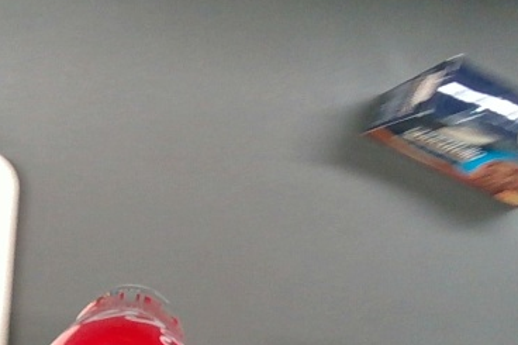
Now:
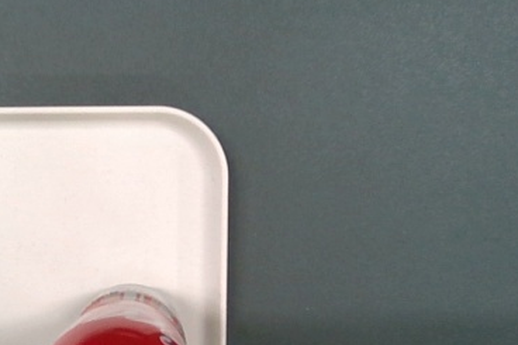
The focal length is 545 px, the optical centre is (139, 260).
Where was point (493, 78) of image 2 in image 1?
[164, 154]
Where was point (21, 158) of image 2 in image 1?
out of view
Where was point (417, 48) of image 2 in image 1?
[123, 133]
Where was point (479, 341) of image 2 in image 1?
hidden
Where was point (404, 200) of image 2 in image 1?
[111, 216]
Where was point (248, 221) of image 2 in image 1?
[25, 218]
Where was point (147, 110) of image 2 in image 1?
out of view
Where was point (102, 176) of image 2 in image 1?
out of view
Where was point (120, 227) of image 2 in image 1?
out of view
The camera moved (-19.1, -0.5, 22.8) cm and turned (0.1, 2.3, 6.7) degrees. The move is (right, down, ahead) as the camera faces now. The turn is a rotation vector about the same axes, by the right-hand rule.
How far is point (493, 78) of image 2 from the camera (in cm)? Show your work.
In image 1: (164, 154)
Lens distortion: too large to triangulate
Depth: about 27.6 cm
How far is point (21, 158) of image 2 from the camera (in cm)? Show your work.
In image 1: out of view, so can't triangulate
Depth: about 28.1 cm
